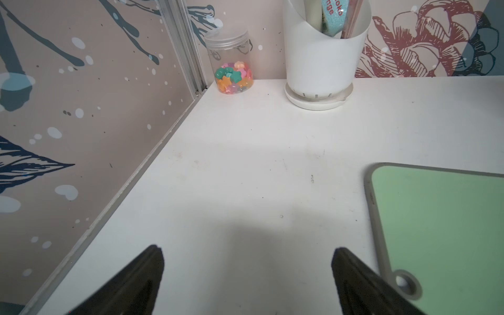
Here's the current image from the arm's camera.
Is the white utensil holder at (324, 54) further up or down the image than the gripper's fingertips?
Up

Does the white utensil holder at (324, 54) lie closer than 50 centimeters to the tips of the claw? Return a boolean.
True

